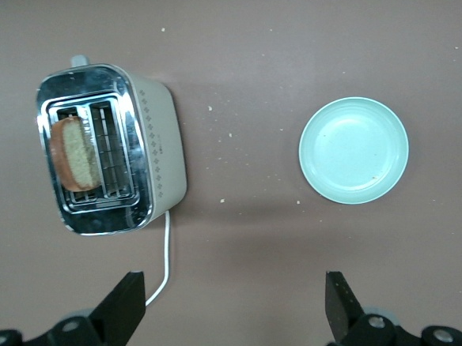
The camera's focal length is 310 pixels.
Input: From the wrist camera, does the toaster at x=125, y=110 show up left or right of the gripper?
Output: left
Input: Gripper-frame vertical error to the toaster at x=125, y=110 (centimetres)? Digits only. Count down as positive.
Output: -11.1
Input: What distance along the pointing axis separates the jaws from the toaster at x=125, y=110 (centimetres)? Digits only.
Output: 27.5
